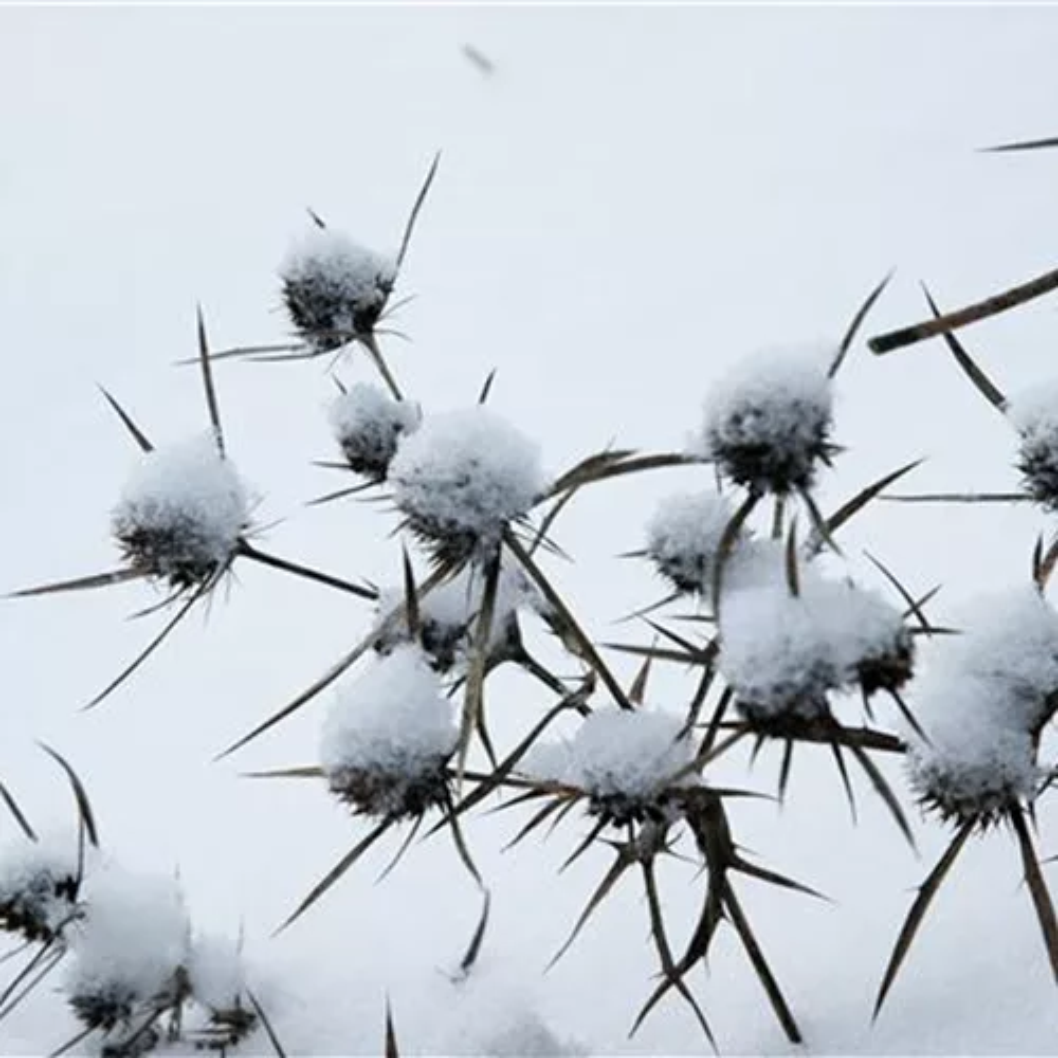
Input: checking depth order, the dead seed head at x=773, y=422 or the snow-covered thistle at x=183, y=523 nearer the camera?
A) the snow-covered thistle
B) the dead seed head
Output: B)
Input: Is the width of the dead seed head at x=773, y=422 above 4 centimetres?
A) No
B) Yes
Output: A)
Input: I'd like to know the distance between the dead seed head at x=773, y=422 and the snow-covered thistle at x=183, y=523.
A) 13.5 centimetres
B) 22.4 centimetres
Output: A)
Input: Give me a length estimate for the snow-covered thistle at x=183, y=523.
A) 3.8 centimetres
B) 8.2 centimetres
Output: B)
